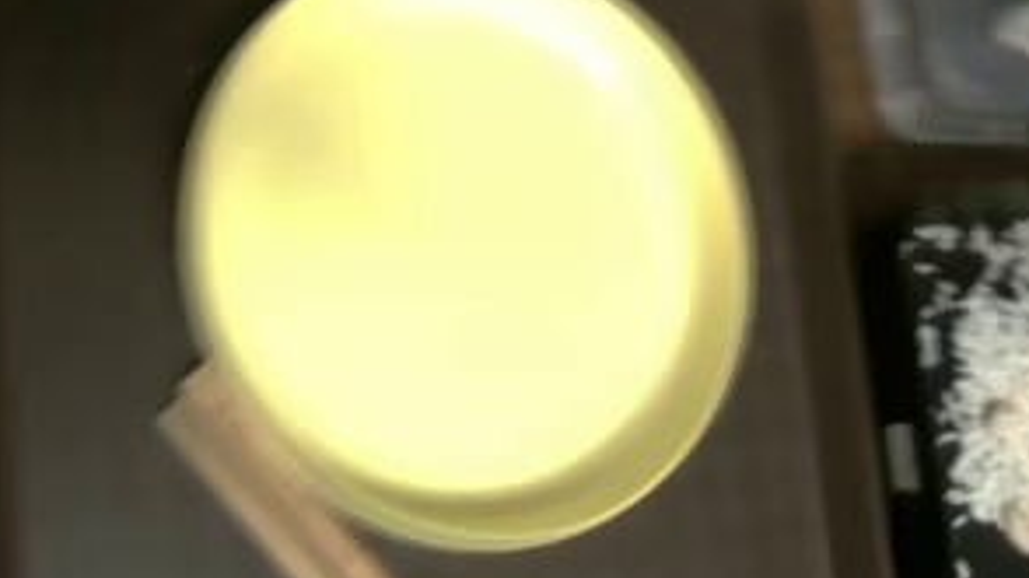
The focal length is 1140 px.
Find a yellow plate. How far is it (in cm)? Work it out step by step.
Location: (467, 211)
Edge pixels: (278, 3), (663, 471)
Apparent size = √((663 - 278)² + (471 - 3)²) = 606 px
True size ≈ 19.0 cm
Depth = focal length × true size / apparent size = 1140 × 19.0 / 606 = 35.7 cm
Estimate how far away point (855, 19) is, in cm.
43.3
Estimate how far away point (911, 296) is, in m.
0.389
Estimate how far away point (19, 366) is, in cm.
31.3
